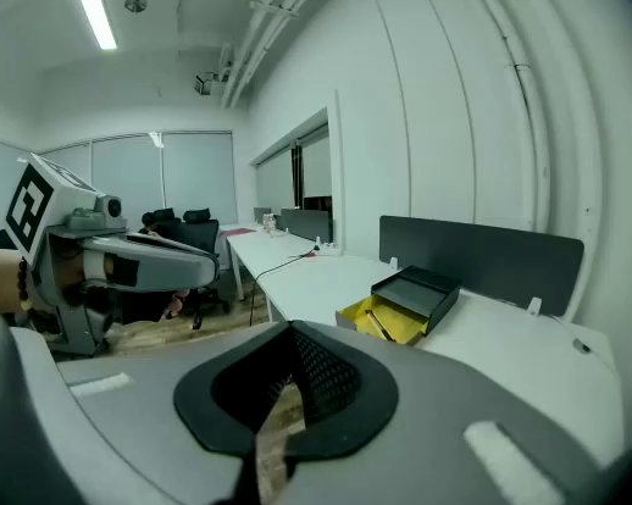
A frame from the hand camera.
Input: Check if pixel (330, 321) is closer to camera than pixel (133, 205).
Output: yes
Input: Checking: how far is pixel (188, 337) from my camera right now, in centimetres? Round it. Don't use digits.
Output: one hundred thirty-six centimetres
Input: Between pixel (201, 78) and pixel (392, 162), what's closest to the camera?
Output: pixel (392, 162)
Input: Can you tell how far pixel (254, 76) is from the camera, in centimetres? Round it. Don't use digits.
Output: two hundred fourteen centimetres
